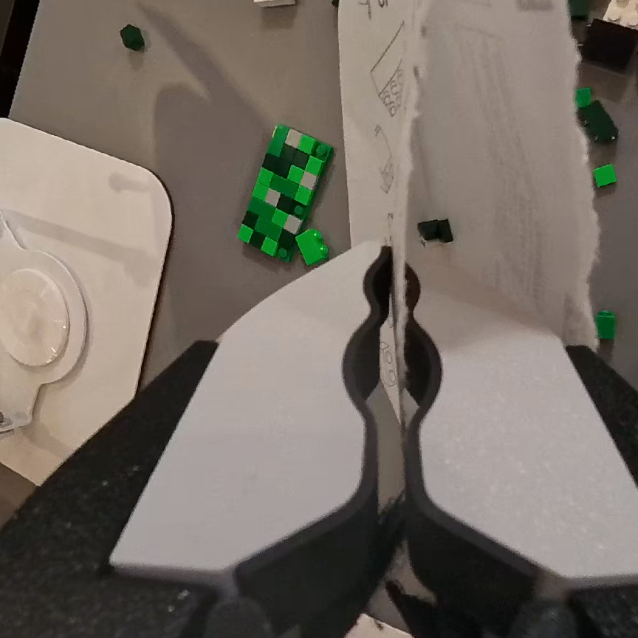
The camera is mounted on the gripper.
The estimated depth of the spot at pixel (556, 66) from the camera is 0.08 m.
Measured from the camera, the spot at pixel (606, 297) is 0.25 m away.
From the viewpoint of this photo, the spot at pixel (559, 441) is 0.08 m away.
